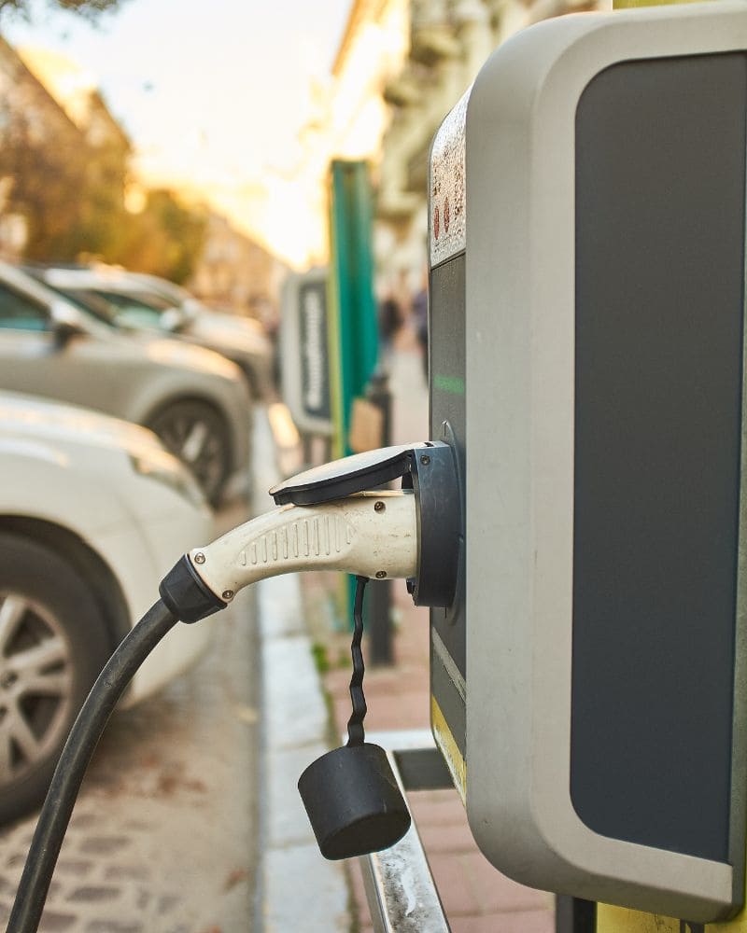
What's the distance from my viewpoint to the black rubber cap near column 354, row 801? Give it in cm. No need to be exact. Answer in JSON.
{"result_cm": 112}
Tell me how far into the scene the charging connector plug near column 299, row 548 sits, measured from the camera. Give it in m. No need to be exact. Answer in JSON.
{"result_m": 1.10}
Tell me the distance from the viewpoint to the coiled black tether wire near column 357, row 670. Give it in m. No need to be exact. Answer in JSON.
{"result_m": 1.13}
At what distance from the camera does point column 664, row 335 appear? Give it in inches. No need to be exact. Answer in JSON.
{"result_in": 39}
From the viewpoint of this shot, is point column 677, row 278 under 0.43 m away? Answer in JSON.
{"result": false}
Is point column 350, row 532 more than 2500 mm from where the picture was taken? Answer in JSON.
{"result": false}
